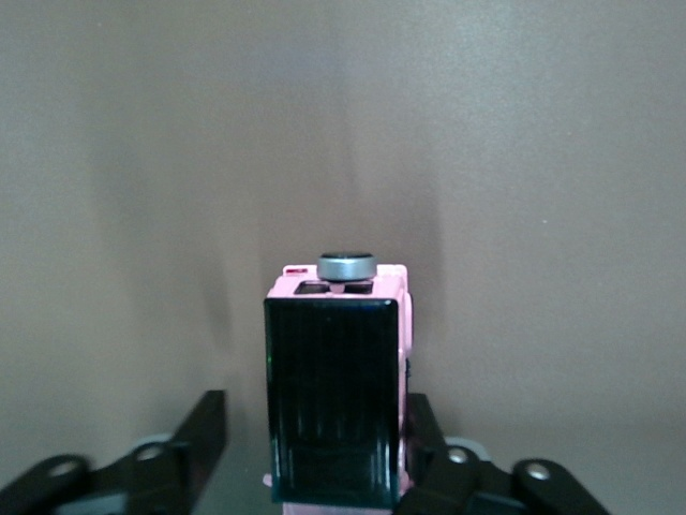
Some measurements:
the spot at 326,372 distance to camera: 13 cm
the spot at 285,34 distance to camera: 17 cm
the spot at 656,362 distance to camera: 16 cm
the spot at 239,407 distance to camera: 19 cm
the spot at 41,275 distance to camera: 19 cm
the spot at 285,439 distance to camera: 13 cm
